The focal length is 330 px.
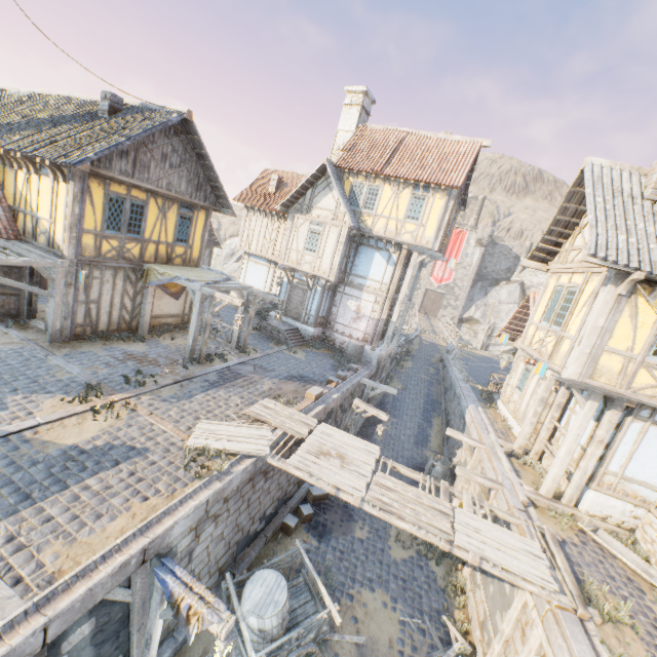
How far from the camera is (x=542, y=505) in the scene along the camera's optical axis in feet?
32.1

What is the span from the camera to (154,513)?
618 cm

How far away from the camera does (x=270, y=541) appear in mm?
10023

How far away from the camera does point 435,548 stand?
37.3 ft

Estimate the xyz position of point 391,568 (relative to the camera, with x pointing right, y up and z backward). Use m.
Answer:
(1.97, -7.50, -10.27)

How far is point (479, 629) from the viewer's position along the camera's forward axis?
8.79 meters

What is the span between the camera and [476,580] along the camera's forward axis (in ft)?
32.5

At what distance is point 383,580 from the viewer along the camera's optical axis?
32.1 feet

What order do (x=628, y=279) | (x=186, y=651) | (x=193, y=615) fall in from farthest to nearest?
1. (x=628, y=279)
2. (x=186, y=651)
3. (x=193, y=615)

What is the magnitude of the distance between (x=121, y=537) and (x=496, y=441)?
12406mm

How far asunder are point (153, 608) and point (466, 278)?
50925 mm

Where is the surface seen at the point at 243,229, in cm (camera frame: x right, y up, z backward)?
(-581, 679, -2253)

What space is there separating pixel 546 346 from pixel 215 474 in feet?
33.6

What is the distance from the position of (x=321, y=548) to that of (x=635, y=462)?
9.45 m

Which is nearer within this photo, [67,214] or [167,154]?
[67,214]

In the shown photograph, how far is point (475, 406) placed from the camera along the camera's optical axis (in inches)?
666

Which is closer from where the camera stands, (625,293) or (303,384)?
(625,293)

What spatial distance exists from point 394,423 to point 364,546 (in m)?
8.91

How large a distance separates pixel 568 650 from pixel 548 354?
6.88 metres

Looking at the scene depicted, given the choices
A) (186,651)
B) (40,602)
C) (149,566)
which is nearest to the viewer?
(40,602)

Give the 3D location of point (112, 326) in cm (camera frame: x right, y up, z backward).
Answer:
(-860, 6, -1308)

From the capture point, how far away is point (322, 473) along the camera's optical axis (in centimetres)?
814

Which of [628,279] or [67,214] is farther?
[67,214]
